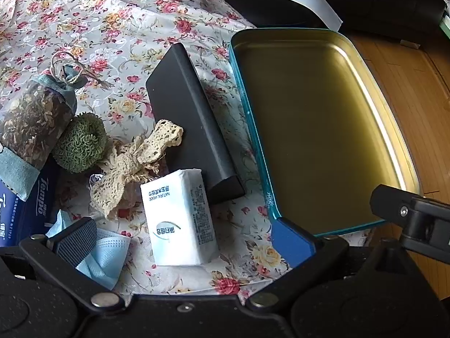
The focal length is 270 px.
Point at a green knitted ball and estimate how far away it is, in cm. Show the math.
Pixel: (80, 147)
Opposite edges: (66, 170), (101, 118)
Span in the image = sqrt((101 - 66)^2 + (170 - 118)^2) = 63 px
Physical span ≈ 5.8 cm
Depth = focal length * physical span / span in the image = 270 * 5.8 / 63 = 24.9 cm
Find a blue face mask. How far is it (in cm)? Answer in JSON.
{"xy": [107, 256], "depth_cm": 20.9}
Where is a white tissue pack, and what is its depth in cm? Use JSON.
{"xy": [182, 218], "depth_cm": 19.0}
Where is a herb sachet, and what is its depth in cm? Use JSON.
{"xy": [35, 123], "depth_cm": 19.7}
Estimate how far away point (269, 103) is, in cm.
31.9
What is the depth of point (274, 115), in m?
0.311
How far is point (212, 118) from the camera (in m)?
0.222
